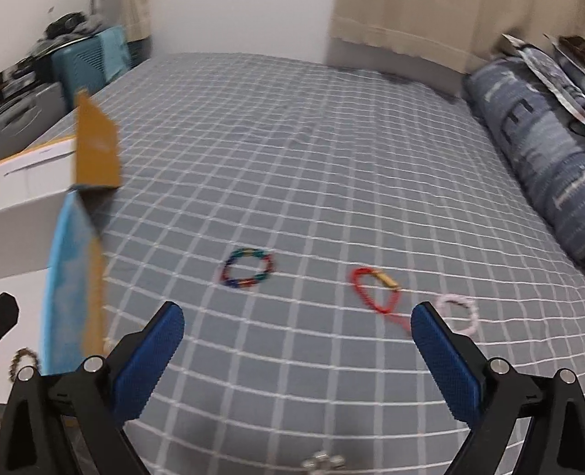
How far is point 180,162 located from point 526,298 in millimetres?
673

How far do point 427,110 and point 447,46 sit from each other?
10.47 inches

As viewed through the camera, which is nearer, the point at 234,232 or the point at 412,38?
the point at 234,232

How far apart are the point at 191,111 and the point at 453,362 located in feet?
2.65

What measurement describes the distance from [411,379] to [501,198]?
1.787ft

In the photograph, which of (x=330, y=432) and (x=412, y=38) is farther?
(x=412, y=38)

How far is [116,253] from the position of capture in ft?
1.10

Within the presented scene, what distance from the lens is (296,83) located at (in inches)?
33.82

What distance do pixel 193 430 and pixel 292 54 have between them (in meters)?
1.20

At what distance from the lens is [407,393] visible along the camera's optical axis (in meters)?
0.25

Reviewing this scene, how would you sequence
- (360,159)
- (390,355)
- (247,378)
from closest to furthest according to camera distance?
(247,378) → (390,355) → (360,159)

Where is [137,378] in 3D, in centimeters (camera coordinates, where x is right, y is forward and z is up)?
(-4.8, 6.9, -4.3)

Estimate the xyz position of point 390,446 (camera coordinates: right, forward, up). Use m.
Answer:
(0.094, 0.208, -0.207)

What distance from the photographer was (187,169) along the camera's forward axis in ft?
1.64

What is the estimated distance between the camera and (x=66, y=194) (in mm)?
239

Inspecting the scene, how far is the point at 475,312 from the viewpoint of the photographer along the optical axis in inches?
12.32

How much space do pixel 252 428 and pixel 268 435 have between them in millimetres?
16

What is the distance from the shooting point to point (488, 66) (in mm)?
728

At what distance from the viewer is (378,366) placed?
0.27 m

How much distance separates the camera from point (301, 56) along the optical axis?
97.0cm

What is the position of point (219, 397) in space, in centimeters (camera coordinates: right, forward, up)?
(-7.1, 23.7, -15.6)

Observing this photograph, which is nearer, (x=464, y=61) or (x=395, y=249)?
(x=395, y=249)

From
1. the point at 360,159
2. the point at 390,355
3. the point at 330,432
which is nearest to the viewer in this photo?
the point at 330,432
